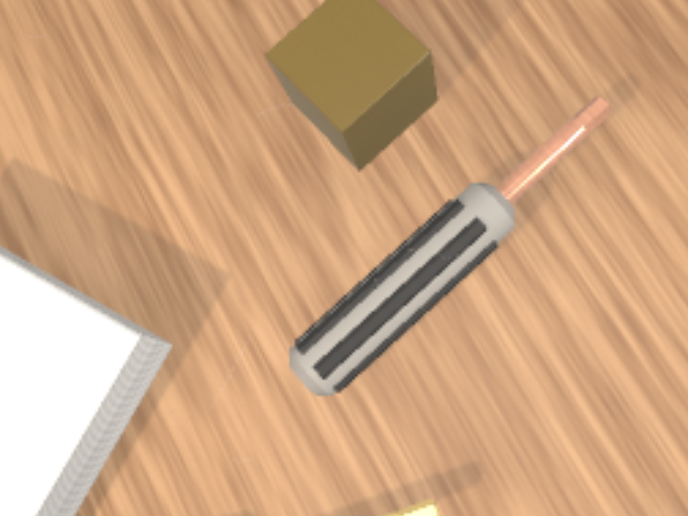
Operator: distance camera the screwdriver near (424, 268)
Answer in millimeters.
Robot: 212 millimeters
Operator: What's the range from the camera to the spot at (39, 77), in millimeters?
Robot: 267 millimeters
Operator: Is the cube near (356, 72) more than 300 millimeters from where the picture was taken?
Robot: No
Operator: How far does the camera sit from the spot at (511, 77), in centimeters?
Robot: 23.9 centimeters
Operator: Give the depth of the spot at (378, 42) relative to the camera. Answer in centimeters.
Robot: 21.4 centimeters
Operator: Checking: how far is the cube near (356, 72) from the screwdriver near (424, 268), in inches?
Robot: 2.2 inches
